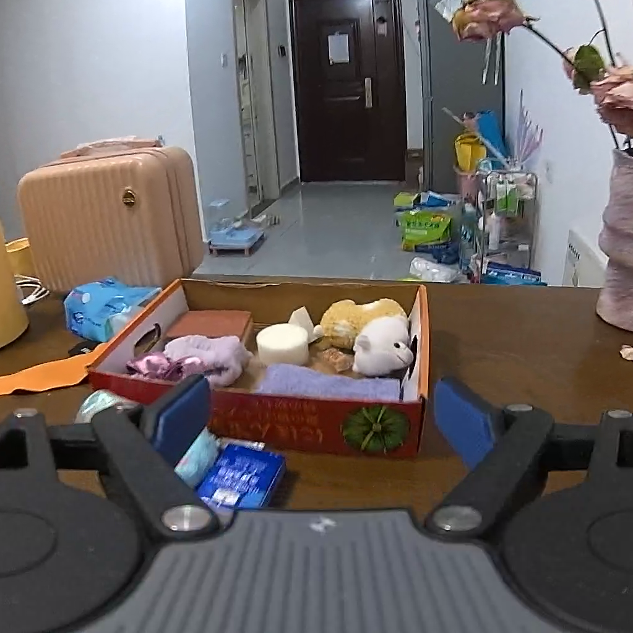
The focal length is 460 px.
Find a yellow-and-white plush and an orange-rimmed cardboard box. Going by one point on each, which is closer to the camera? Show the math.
Yellow-and-white plush: pixel (341, 325), depth ≈ 52.6 cm
Orange-rimmed cardboard box: pixel (262, 414), depth ≈ 37.8 cm
Depths: 37.8 < 52.6
Closer: orange-rimmed cardboard box
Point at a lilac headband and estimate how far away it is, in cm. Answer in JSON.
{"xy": [212, 352], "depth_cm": 48.3}
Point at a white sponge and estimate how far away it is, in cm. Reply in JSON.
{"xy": [283, 346], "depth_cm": 51.0}
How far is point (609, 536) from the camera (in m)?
0.044
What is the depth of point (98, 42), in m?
2.601
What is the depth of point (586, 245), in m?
1.252
